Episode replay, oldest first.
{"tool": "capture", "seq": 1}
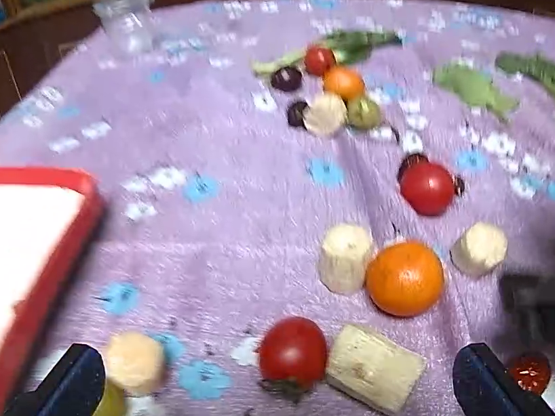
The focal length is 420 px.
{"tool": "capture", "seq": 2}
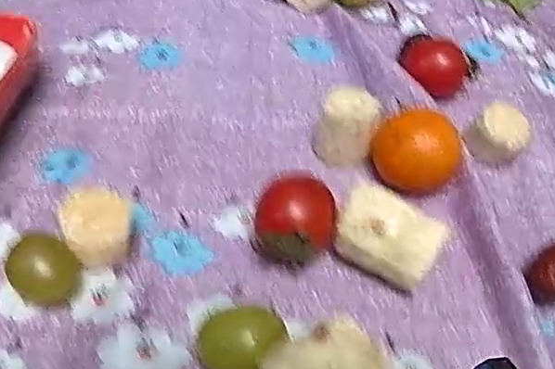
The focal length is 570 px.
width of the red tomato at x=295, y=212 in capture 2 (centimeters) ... 3
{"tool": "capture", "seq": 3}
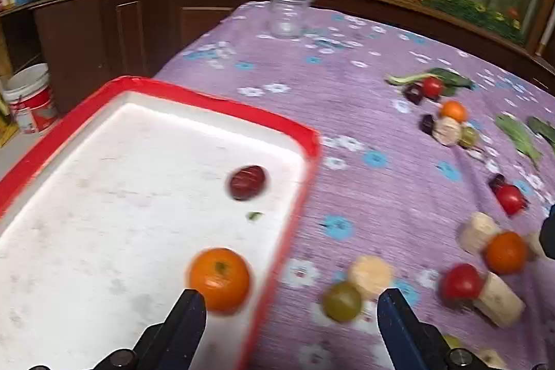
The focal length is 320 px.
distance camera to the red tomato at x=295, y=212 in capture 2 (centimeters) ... 19
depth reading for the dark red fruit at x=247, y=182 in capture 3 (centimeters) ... 22
